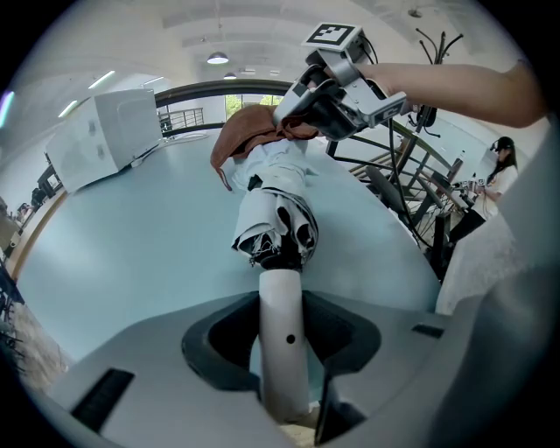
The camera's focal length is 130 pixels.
Between the folded umbrella near (x=272, y=213) and the surface at (x=195, y=254), which is further from where the shot was taken?
the surface at (x=195, y=254)
Between the surface at (x=190, y=192) and the surface at (x=393, y=255), which is further from where the shot was taken?
the surface at (x=190, y=192)
Between the surface at (x=178, y=242) and the surface at (x=332, y=130), which is further from where the shot was taken?
the surface at (x=332, y=130)
Between the surface at (x=318, y=315) and the surface at (x=371, y=283), which is further from where the shot was taken?
the surface at (x=371, y=283)
I'd like to know the distance between the folded umbrella near (x=272, y=213) and the surface at (x=393, y=255).
about 196 millimeters
Can you measure the surface at (x=332, y=130) to the surface at (x=318, y=315)?
about 231 millimeters
What is the true 3D distance from the surface at (x=195, y=254) to the surface at (x=190, y=192)?
about 133 millimeters
Work out how far the surface at (x=371, y=283) is from the surface at (x=178, y=242).
about 234 millimeters
